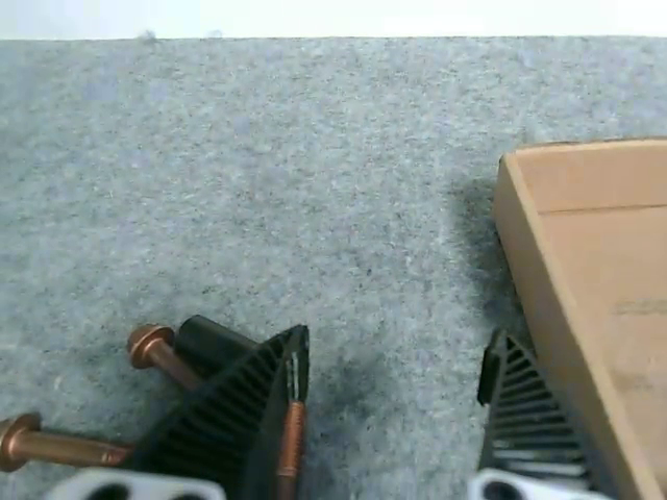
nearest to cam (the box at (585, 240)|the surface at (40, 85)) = The box at (585, 240).
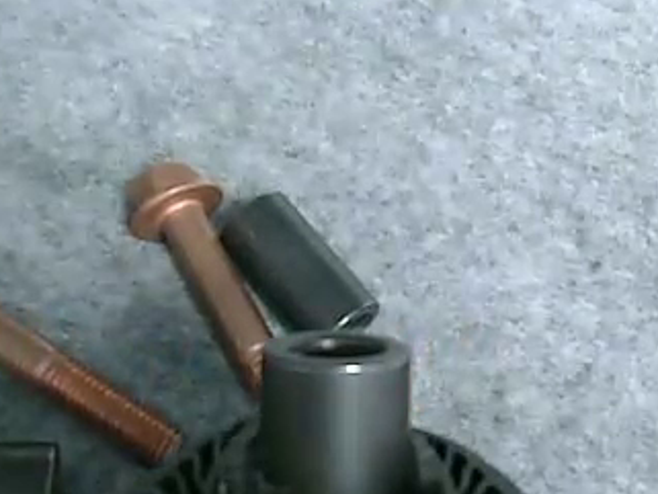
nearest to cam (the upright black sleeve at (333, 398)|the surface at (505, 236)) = The upright black sleeve at (333, 398).
